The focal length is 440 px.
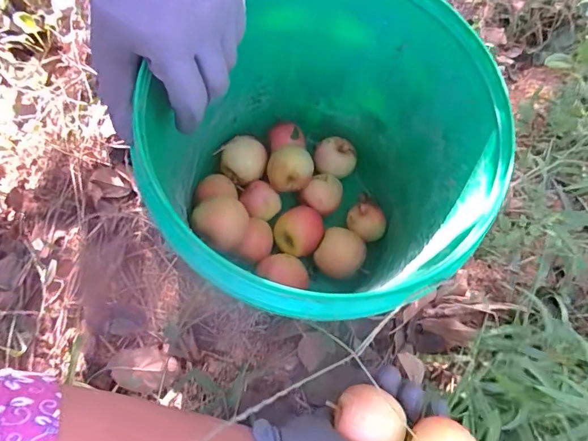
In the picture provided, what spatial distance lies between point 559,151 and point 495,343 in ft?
1.119

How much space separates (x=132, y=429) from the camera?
11.94 inches

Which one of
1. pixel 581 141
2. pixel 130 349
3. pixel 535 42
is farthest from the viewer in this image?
pixel 535 42

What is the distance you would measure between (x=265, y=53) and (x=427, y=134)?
0.173 metres

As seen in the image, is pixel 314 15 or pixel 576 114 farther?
pixel 576 114

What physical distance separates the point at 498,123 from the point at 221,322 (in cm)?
35.2

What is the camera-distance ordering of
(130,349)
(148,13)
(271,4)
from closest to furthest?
(148,13)
(271,4)
(130,349)

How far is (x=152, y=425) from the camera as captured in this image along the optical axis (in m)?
0.310

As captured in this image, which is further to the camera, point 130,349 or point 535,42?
point 535,42

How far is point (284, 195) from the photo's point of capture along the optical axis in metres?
0.502

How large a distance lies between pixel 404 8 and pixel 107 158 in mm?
401

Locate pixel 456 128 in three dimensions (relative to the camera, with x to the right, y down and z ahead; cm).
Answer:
(13.7, -7.8, 36.9)

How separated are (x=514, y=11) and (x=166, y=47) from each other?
0.735m

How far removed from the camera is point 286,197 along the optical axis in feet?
1.646

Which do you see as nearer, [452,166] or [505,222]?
[452,166]

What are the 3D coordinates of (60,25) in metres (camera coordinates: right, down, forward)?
(-0.386, -0.322, 0.722)

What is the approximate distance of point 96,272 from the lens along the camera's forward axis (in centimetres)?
50.3

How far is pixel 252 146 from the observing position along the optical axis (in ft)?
1.635

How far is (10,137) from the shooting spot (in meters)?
0.572

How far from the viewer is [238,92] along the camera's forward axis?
458 mm

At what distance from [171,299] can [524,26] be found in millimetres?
753

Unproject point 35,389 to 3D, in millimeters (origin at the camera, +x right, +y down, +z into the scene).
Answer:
(-175, 114, 296)

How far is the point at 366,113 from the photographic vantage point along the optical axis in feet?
1.562
